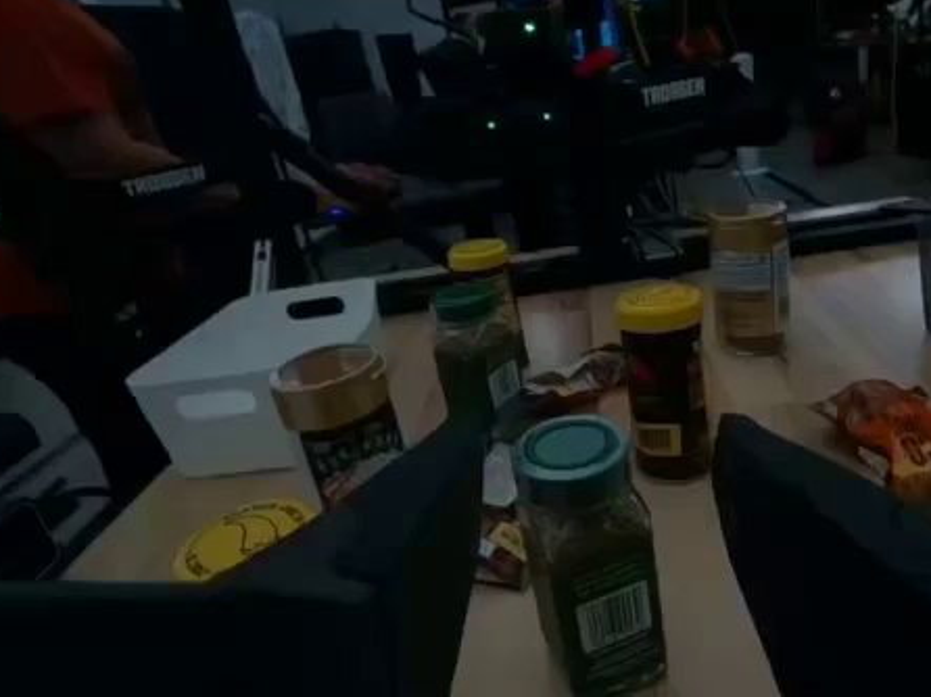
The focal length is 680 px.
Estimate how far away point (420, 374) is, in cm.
60.2
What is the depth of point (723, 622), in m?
0.294
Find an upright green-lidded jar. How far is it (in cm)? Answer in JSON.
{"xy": [583, 554], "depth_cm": 23.5}
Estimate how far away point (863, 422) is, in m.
0.385
